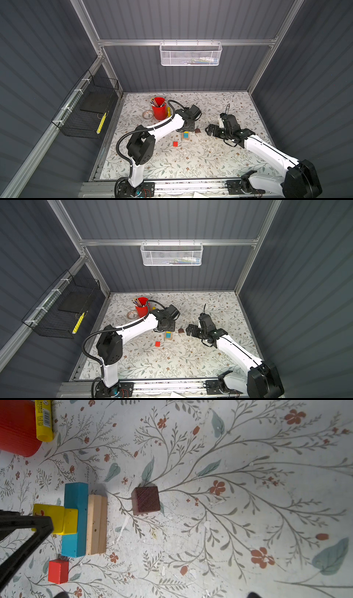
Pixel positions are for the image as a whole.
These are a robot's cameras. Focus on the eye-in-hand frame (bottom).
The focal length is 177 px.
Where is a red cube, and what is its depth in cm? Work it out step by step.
Pixel: (58, 571)
Endpoints: (48, 571), (69, 571)
Span in the image = 69 - 48 = 21 px
True span: about 3.2 cm
Distance from the camera = focal length * true span / span in the image = 177 * 3.2 / 21 = 27.0 cm
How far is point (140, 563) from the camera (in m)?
0.228
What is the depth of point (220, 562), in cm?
18.4
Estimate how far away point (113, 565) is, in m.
0.247
